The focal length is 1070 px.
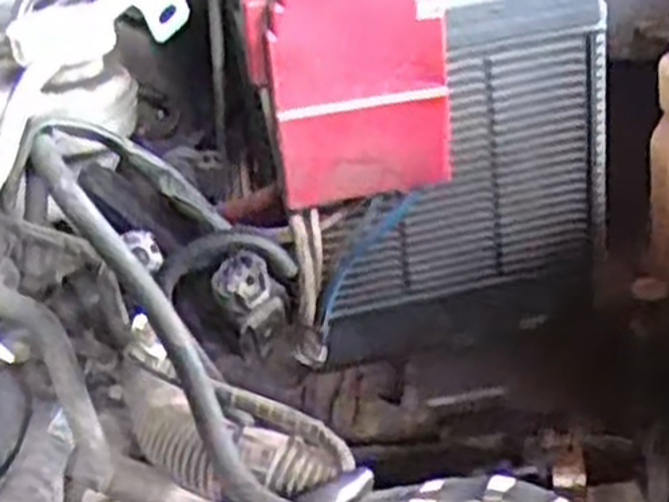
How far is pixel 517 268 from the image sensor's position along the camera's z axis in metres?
0.581

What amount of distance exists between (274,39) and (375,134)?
61mm

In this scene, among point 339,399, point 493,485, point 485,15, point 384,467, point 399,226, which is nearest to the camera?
point 493,485

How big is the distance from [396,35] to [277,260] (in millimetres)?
120

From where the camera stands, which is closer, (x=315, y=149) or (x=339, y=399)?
(x=315, y=149)

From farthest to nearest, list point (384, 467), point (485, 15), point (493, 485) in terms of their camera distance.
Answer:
point (384, 467)
point (485, 15)
point (493, 485)

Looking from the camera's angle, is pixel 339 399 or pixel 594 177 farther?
pixel 339 399

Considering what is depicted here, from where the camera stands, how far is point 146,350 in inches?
18.43

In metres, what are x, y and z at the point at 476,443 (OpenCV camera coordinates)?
(0.086, 0.115, 0.646)

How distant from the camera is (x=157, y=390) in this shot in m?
0.482

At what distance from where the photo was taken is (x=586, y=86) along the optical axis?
0.536m

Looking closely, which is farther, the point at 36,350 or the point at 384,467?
the point at 384,467

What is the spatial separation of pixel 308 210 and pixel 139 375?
0.106 metres

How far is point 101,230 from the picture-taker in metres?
0.442

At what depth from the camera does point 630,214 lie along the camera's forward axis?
73.7cm

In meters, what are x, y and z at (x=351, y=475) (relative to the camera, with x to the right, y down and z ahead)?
(0.007, 0.092, 0.440)

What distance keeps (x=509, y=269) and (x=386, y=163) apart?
0.140 metres

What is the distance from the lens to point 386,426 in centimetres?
70.8

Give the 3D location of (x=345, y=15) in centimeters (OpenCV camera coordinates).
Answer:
(0.5, -9.5, 42.9)

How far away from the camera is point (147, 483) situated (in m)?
0.494

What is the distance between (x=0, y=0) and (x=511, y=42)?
0.389 meters

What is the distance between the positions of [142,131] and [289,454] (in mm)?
374

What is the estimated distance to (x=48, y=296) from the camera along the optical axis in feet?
1.692
